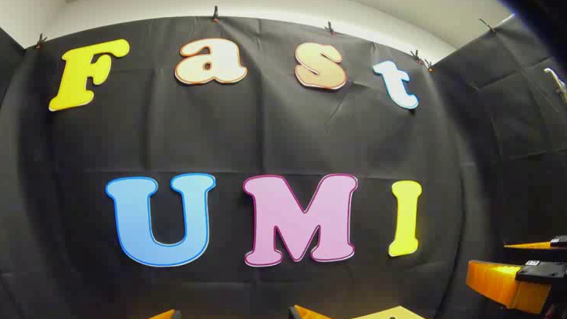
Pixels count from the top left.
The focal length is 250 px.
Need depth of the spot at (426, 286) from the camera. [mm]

around 727mm

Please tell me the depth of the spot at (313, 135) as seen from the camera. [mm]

around 734mm

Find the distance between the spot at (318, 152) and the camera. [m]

around 0.73m

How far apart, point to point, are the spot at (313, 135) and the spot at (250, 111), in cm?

around 20cm

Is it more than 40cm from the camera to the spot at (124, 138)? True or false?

true

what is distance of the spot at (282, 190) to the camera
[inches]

around 27in

